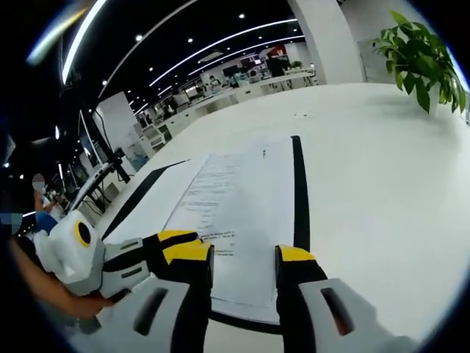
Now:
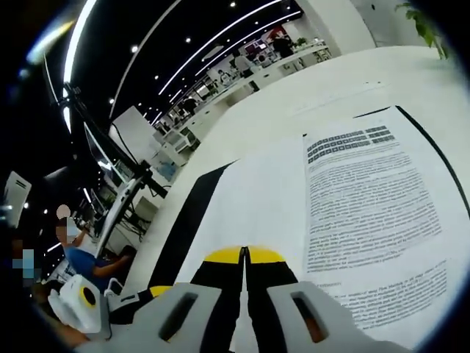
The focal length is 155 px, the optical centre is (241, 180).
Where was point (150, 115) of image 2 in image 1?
[136, 104]
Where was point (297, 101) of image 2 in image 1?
[236, 125]
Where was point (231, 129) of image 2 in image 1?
[188, 138]
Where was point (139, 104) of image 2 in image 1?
[129, 91]
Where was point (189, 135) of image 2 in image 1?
[166, 133]
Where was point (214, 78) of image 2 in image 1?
[205, 81]
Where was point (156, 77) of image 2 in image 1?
[151, 69]
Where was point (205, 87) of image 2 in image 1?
[195, 88]
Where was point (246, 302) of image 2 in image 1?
[142, 237]
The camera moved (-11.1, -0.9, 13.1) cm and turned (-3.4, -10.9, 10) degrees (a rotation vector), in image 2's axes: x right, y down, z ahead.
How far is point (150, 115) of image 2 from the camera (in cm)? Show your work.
In image 1: (136, 104)
Lens distortion: too large to triangulate
Depth ~ 468.2 cm
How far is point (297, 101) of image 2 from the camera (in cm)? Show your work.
In image 1: (236, 125)
Lens distortion: too large to triangulate
Depth ~ 37.4 cm
